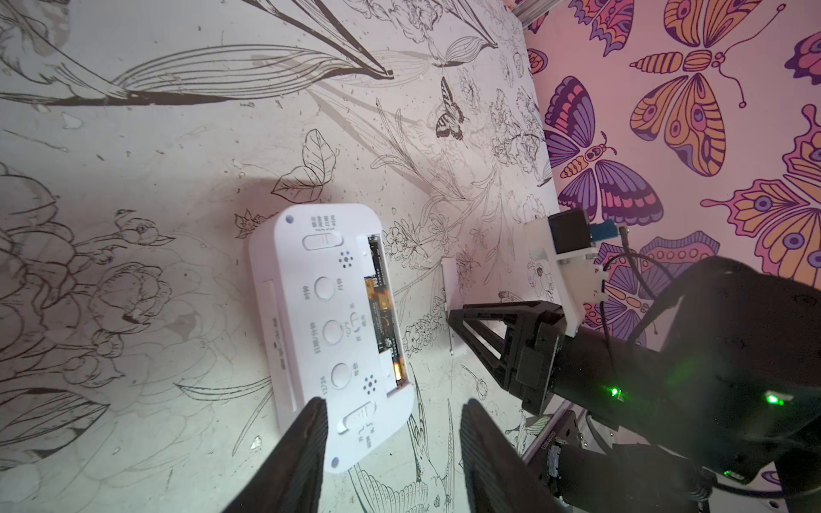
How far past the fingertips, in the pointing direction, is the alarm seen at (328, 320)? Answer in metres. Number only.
0.06
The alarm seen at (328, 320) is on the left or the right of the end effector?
left
